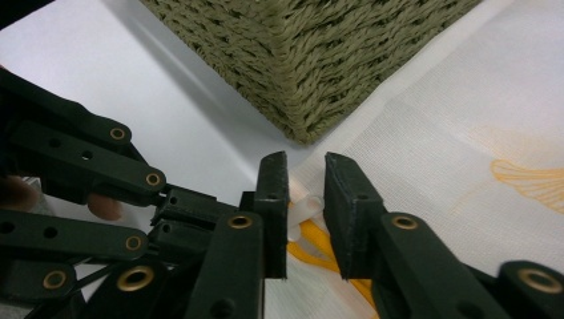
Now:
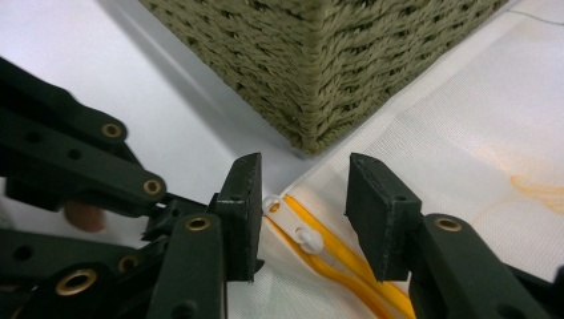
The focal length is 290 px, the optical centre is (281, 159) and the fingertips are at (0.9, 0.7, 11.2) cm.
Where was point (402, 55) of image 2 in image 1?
[386, 43]
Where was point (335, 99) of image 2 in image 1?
[319, 91]
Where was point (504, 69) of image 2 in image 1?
[501, 46]
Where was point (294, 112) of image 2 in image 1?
[281, 106]
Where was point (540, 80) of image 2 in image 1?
[538, 55]
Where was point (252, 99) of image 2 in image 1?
[249, 96]
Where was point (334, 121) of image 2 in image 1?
[322, 112]
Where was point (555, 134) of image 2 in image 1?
[549, 112]
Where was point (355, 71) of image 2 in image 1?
[335, 63]
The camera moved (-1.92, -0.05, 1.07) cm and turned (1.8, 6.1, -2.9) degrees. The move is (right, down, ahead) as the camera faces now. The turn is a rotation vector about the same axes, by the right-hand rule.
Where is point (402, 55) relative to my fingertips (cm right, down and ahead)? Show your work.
In image 1: (386, 43)
Lens distortion: small
With the camera's turn undone = (386, 43) rotated by (-1.8, -6.1, 2.9) degrees = (356, 61)
Disparity in x = 356 - 402 = -46 px
Pixels from centre = 356 - 281 = 75 px
Depth = (focal length · move right - pixels from centre · move ahead) / disparity = (290 · (-1.92) - 75 · 1.07) / (-46) = (-556.8 - 80.25) / (-46) = -637.05 / (-46) = 13.8 cm
Right of the camera = (x - centre x) · depth / focal length = (402 - 281) · 13.8 / 290 = 5.8 cm
Down from the camera = (y - centre y) · depth / focal length = (55 - 159) · 13.8 / 290 = -4.9 cm
Offset = (right, down, depth) - fingertips = (5.8, -4.9, 13.8) - (0.9, 0.7, 11.2) = (4.9, -5.6, 2.6) cm
If I closed now, would that point be between the fingertips? no
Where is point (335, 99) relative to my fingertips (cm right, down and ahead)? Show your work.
In image 1: (319, 91)
Lens distortion: small
With the camera's turn undone = (319, 91) rotated by (-1.8, -6.1, 2.9) degrees = (291, 102)
Disparity in x = 291 - 335 = -44 px
Pixels from centre = 291 - 281 = 10 px
Depth = (focal length · move right - pixels from centre · move ahead) / disparity = (290 · (-1.92) - 10 · 1.07) / (-44) = (-556.8 - 10.7) / (-44) = -567.5 / (-44) = 12.9 cm
Right of the camera = (x - centre x) · depth / focal length = (335 - 281) · 12.9 / 290 = 2.4 cm
Down from the camera = (y - centre y) · depth / focal length = (99 - 159) · 12.9 / 290 = -2.7 cm
Offset = (right, down, depth) - fingertips = (2.4, -2.7, 12.9) - (0.9, 0.7, 11.2) = (1.5, -3.4, 1.7) cm
If I closed now, would that point be between the fingertips? no
